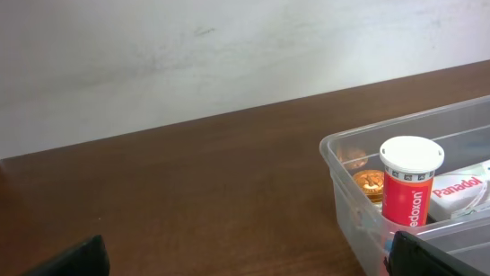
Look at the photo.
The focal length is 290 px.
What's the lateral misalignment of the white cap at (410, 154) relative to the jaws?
Right: 96mm.
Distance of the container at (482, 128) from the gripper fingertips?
Around 322mm.
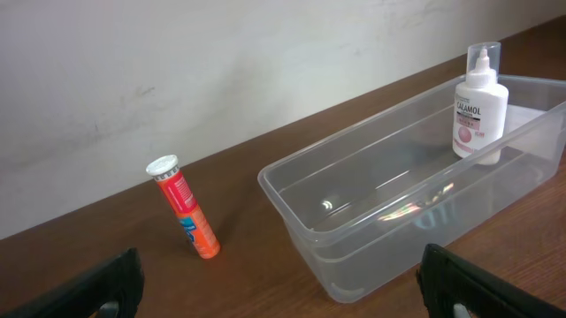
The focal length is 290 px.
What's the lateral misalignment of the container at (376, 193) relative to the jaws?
Right: 119mm.
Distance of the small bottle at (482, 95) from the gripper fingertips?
Around 340mm.
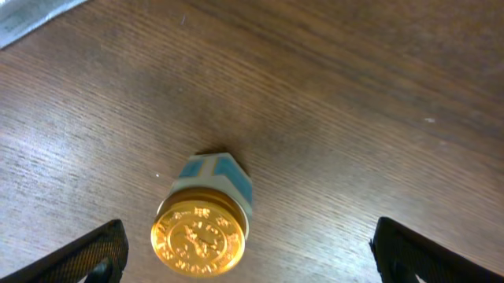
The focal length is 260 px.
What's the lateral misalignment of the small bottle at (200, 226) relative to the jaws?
Left: 19mm.
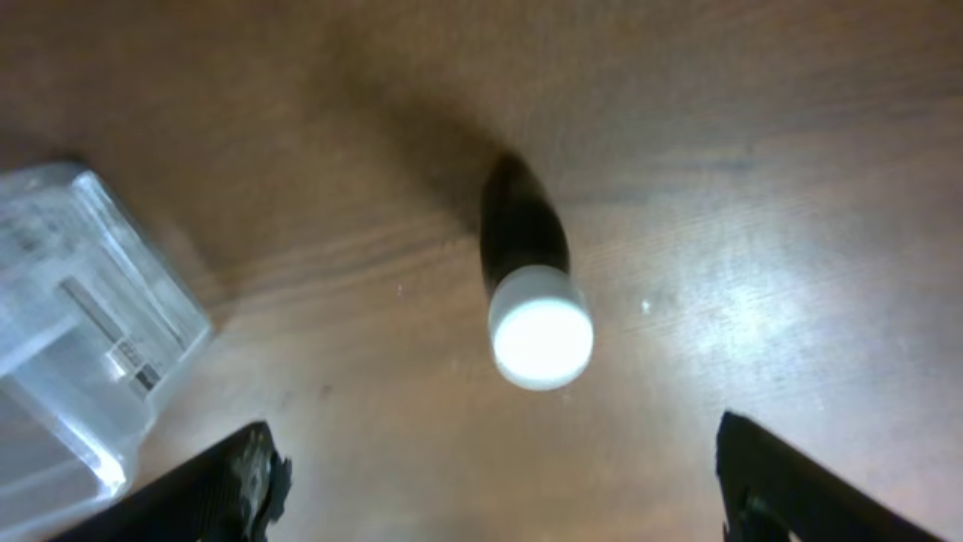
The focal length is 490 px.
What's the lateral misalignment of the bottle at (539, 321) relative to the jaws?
Right: 17mm.
